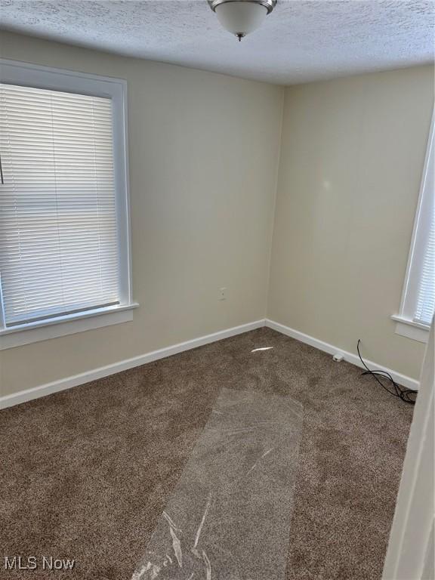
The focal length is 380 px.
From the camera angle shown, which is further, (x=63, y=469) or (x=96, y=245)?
(x=96, y=245)

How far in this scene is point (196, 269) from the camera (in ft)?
10.9

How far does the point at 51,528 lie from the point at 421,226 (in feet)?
9.35

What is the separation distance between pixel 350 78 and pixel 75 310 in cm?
270

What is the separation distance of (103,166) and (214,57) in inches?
40.3

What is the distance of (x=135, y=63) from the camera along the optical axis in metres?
2.57

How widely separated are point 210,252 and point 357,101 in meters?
1.65

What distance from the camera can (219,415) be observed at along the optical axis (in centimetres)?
253

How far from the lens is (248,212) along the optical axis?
353 centimetres

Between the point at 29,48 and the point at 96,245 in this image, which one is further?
the point at 96,245

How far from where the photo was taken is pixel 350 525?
1.77 metres

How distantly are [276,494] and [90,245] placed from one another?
6.40ft

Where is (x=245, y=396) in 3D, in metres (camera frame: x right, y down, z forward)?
(0.21, 0.77, 2.77)

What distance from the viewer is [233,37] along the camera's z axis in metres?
2.02

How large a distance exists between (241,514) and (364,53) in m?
2.63

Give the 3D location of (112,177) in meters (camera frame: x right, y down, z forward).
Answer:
(-0.73, -0.79, 2.67)

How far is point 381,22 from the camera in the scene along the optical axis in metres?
1.74

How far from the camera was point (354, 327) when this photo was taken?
3.25 meters

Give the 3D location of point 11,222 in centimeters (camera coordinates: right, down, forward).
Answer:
(-125, -41, 232)

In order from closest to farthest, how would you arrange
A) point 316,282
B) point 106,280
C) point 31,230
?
point 31,230, point 106,280, point 316,282

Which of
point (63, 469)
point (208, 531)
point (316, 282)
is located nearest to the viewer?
point (208, 531)

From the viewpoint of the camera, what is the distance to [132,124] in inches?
104
